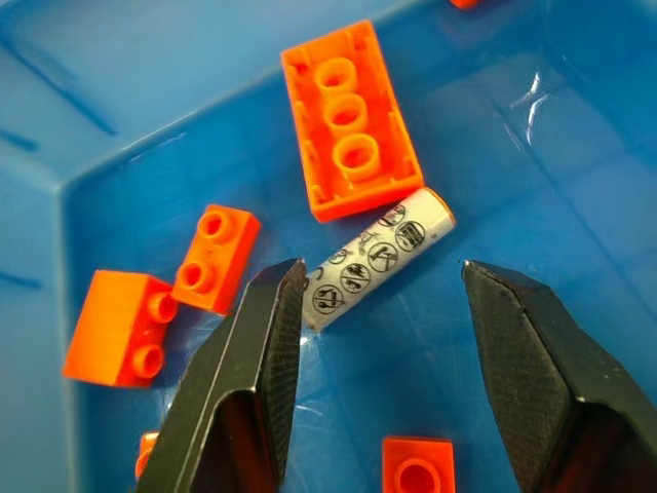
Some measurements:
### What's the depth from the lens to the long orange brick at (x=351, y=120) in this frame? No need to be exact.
approximately 13 centimeters

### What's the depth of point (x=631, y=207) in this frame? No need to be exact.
approximately 12 centimeters

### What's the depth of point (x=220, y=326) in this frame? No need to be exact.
approximately 7 centimeters

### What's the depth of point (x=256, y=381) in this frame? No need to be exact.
approximately 6 centimeters

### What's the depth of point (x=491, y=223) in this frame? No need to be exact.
approximately 12 centimeters

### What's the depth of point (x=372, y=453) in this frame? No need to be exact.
approximately 11 centimeters

